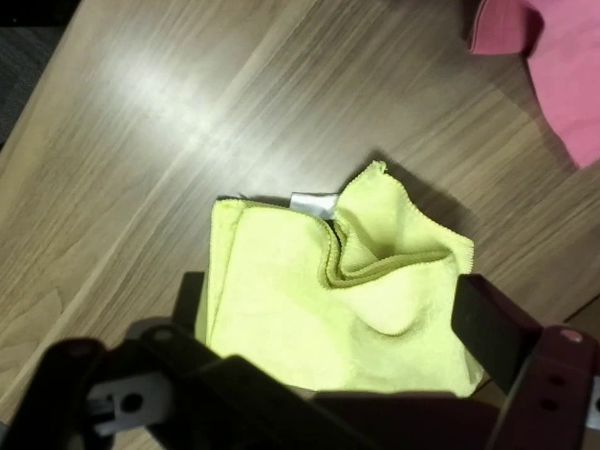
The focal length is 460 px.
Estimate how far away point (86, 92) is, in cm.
32.2
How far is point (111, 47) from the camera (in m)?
0.31
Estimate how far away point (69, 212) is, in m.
0.36
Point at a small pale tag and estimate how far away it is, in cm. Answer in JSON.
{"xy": [312, 204], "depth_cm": 33.5}
